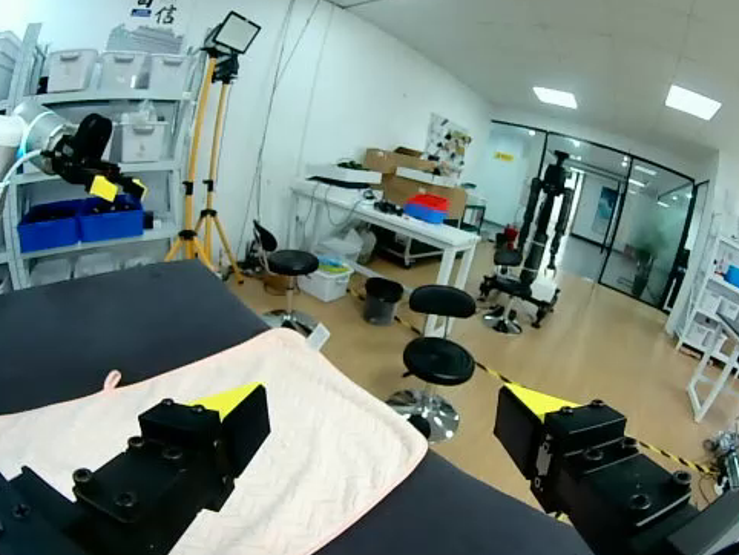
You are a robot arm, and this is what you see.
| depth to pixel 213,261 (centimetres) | 226 |
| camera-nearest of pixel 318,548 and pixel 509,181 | pixel 318,548 |
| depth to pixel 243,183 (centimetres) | 226 |
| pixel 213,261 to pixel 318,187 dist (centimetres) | 97 |
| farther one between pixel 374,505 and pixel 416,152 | pixel 416,152 |
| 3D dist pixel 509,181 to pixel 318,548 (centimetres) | 516 |
